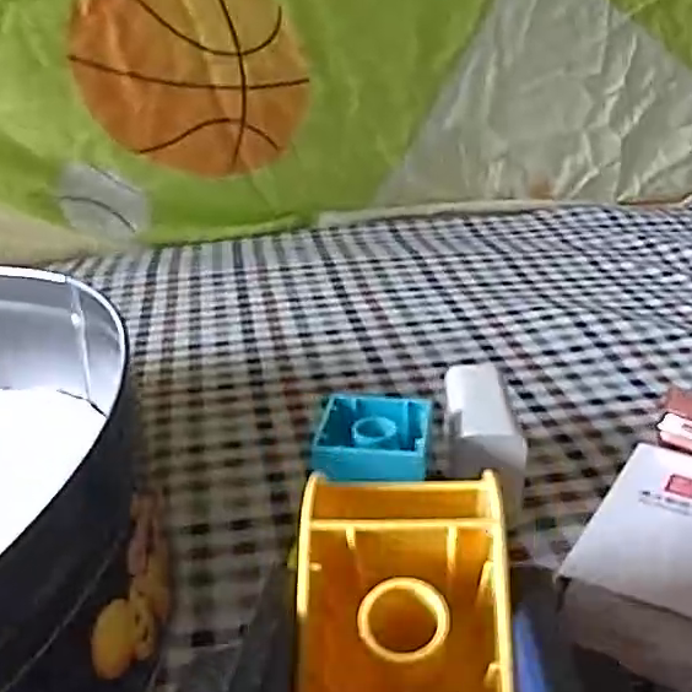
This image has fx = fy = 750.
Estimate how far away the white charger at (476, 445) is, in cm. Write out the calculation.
True size ≈ 2.4 cm
Edges: (446, 446), (527, 444)
Size in pixels = sqrt((527 - 446)^2 + (446 - 444)^2) = 81 px
Distance = focal length * true size / size in pixels = 750 * 2.4 / 81 = 22.2 cm
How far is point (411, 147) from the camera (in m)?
0.514
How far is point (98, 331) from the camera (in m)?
0.248
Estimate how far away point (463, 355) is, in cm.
35.8
